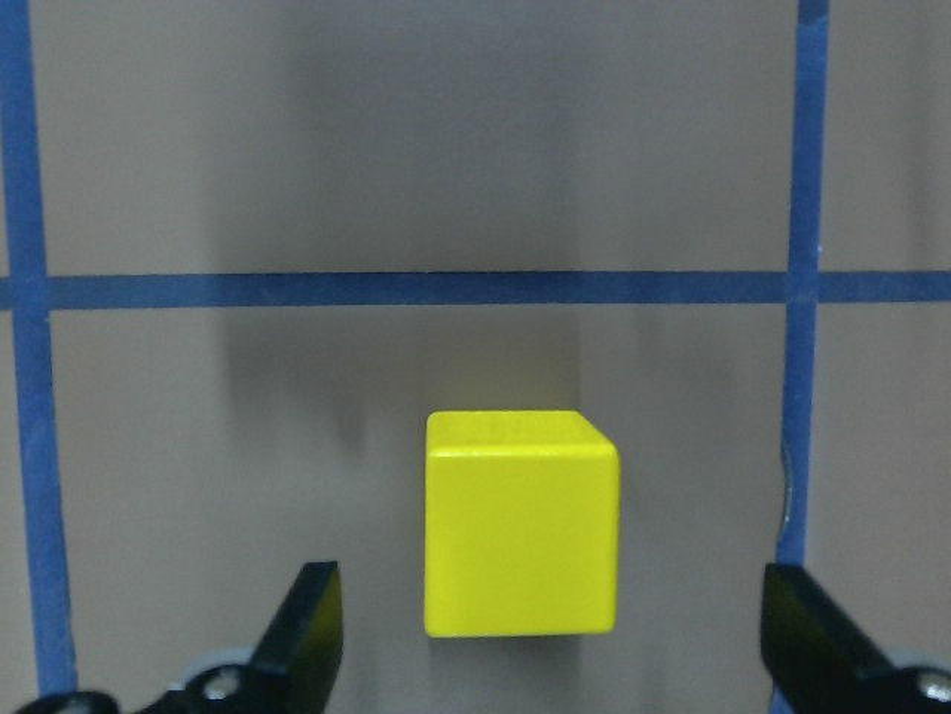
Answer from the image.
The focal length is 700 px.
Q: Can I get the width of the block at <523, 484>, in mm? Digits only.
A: 50
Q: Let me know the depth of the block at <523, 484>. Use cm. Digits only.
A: 17.7
